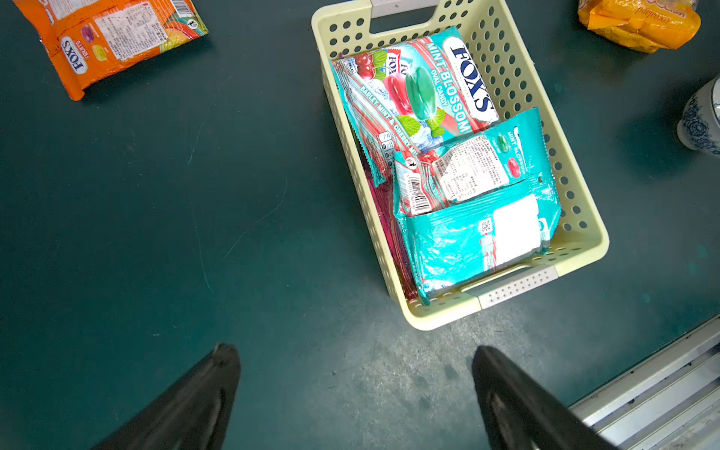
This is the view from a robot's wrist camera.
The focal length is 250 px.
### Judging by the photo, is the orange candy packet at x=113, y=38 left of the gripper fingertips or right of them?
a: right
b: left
b

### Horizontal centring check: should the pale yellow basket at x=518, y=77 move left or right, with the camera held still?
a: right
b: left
b

